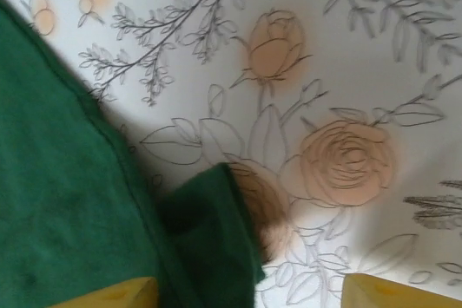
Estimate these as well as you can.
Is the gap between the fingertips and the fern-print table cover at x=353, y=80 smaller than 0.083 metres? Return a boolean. True
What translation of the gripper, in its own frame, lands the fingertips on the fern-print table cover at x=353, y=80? Right: 0.028 metres, up: 0.053 metres and forward: 0.022 metres
